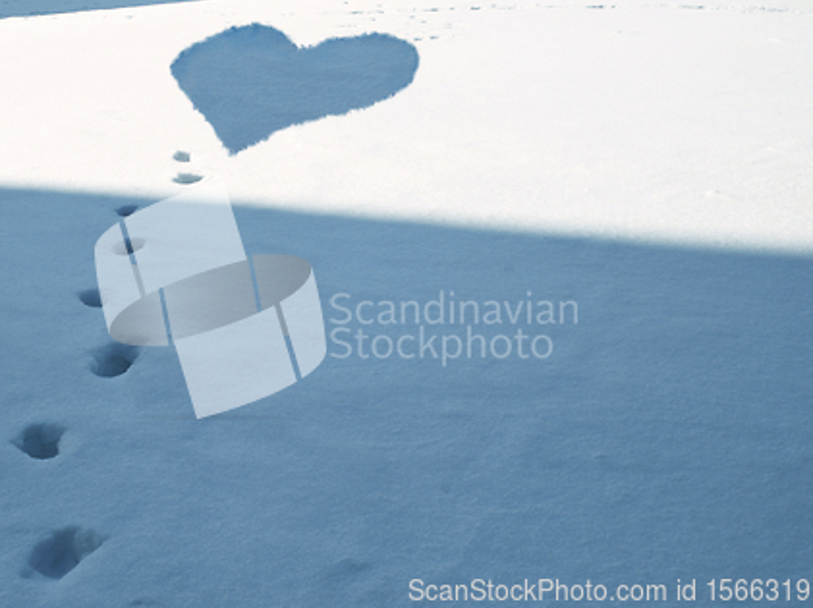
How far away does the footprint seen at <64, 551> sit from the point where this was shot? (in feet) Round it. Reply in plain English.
Its depth is about 11 ft.
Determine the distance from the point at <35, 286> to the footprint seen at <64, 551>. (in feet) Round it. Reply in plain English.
Straight line: 5 ft.
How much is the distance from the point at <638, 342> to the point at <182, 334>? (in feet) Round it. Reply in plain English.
The distance is about 6 ft.
